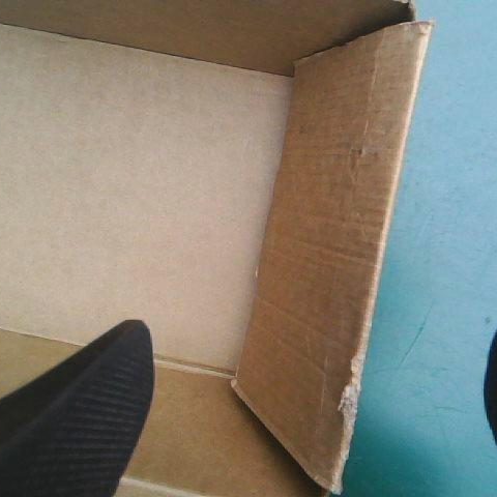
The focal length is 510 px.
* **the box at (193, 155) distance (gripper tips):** 20.6 cm
